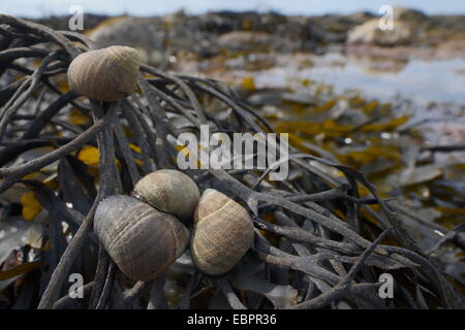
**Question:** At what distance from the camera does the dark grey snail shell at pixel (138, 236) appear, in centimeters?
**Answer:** 12.8 cm.

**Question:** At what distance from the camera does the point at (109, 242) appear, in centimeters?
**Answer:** 13.0 cm.

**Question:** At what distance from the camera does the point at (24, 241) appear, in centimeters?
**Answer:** 17.4 cm.

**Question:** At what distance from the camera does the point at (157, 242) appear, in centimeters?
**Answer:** 12.9 cm.

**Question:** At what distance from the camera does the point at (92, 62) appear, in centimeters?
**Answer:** 14.9 cm.

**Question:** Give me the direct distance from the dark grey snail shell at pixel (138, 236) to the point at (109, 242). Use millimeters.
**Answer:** 8 mm.

